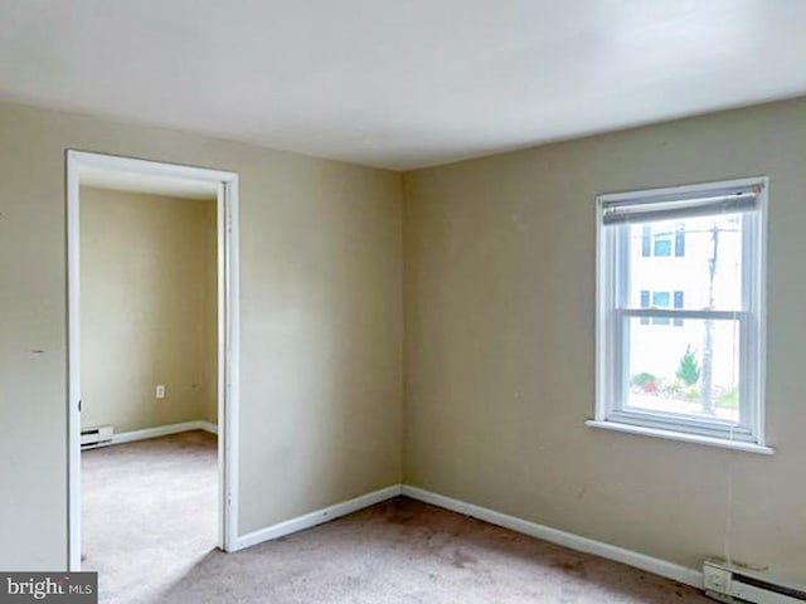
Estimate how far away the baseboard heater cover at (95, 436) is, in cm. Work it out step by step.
Opposite edges: (80, 440), (114, 433)
Real size: about 32.1 cm
Size in pixels = sqrt((114 - 80)^2 + (440 - 433)^2) = 35 px
Focal length: about 600 px
Depth = focal length * real size / size in pixels = 600 * 32.1 / 35 = 550.3 cm
